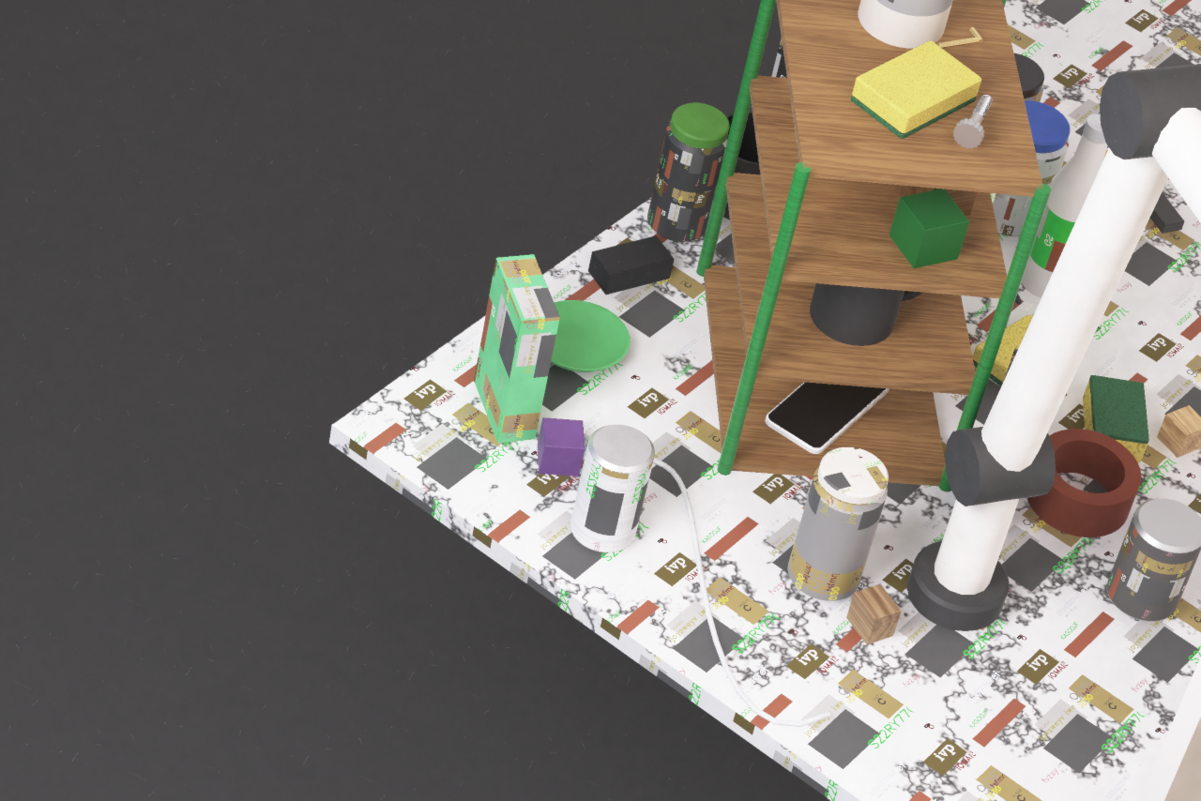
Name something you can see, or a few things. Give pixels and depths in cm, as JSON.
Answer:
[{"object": "can", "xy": [1155, 560], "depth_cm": 331.2}, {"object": "phone", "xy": [821, 413], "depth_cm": 349.0}]

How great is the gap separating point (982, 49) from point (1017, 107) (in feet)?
0.30

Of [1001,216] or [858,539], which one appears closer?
[858,539]

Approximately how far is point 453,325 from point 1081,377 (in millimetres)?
1099

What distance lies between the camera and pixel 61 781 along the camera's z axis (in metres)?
3.81

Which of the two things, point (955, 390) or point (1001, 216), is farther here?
point (1001, 216)

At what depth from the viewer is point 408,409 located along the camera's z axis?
11.239 ft

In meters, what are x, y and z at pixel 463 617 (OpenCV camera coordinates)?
(-0.168, 0.265, 4.086)

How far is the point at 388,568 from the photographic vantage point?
4.12m

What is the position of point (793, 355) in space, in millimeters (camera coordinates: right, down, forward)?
(193, -45, 3360)

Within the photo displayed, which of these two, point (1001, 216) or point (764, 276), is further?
point (1001, 216)

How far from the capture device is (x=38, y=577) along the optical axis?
13.203 feet

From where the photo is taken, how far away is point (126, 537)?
409.2 centimetres

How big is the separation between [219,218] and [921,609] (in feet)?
5.05

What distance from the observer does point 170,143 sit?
4627 millimetres

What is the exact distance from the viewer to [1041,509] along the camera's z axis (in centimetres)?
345.2

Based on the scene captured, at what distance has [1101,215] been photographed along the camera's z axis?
9.596 feet

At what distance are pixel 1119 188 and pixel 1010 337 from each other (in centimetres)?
72.9
